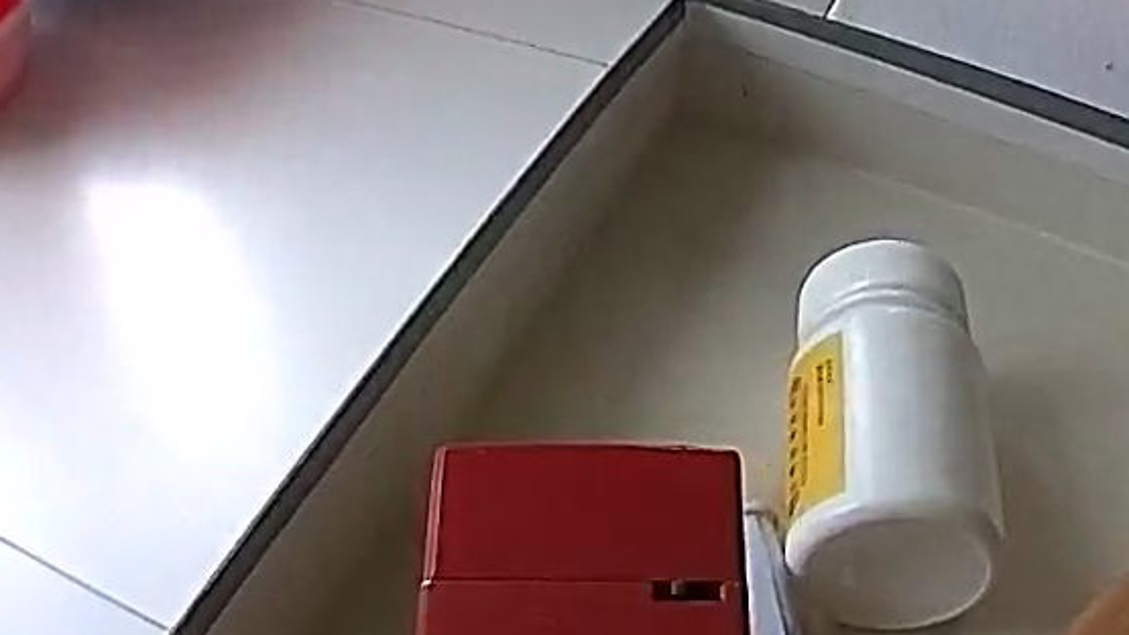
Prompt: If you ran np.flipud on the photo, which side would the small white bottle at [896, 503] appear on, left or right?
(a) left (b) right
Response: b

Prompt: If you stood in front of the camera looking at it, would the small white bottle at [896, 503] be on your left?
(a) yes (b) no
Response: a

